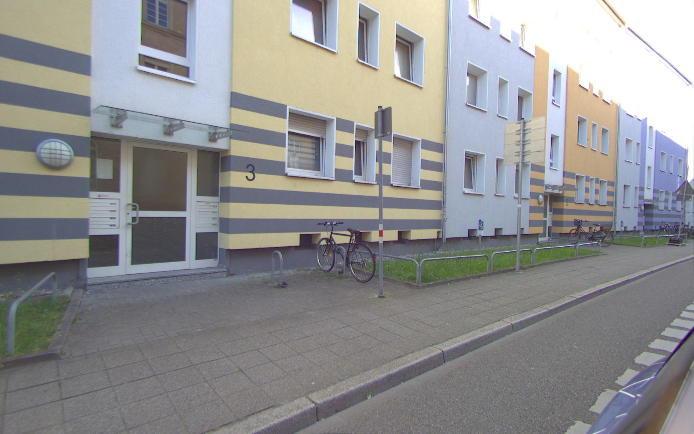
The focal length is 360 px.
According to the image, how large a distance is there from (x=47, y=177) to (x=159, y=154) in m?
2.68

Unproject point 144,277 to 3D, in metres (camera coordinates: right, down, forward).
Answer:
(-3.14, 0.98, 5.68)

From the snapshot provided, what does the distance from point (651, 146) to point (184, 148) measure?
2988 centimetres

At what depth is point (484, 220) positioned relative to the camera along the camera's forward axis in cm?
1240

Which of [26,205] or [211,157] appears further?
[211,157]

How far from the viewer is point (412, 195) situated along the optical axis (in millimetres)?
10027

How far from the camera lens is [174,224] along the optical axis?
6.23 metres

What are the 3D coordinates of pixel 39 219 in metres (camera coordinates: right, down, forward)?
(-4.01, 0.09, 4.75)

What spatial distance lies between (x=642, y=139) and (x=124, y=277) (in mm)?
29143

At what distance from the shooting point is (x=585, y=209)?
712 inches

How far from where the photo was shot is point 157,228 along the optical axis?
241 inches

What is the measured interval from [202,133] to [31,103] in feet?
7.38

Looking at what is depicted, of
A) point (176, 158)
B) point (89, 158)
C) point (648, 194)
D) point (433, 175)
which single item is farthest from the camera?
point (648, 194)

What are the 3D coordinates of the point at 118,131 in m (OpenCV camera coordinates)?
(-3.37, -1.19, 5.41)

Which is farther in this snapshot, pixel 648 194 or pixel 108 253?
pixel 648 194

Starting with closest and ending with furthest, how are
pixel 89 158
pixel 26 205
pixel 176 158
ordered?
1. pixel 26 205
2. pixel 89 158
3. pixel 176 158

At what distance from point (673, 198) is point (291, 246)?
33422 millimetres

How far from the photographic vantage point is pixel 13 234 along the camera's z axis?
4601mm

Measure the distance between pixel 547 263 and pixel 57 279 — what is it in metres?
10.4

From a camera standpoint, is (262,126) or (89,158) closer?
(89,158)

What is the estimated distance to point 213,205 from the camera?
6752 millimetres

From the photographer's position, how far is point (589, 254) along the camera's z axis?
1169 cm

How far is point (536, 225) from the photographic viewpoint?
14824mm
